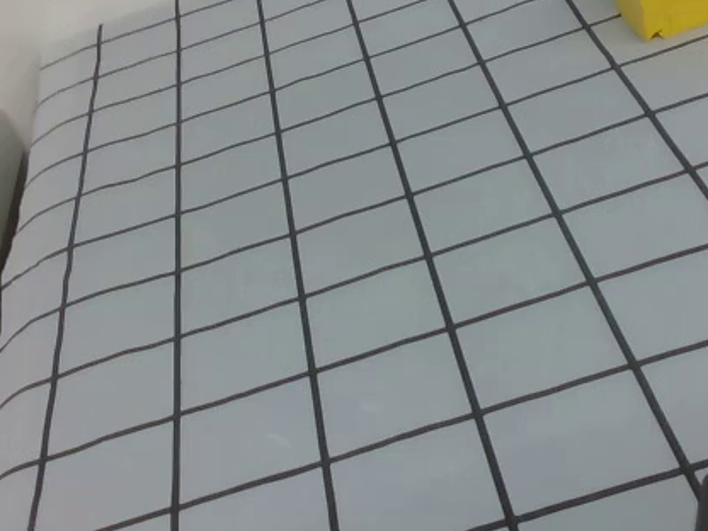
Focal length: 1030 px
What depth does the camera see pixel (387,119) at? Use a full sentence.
The depth of pixel (387,119) is 44.9 centimetres.

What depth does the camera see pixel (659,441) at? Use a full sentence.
The depth of pixel (659,441) is 27.8 centimetres.

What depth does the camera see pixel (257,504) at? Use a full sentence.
The depth of pixel (257,504) is 30.4 centimetres.

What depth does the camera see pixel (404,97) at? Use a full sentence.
The depth of pixel (404,97) is 45.9 centimetres.

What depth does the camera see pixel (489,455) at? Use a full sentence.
The depth of pixel (489,455) is 29.1 centimetres.

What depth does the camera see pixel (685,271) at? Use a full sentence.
The depth of pixel (685,271) is 32.5 centimetres.

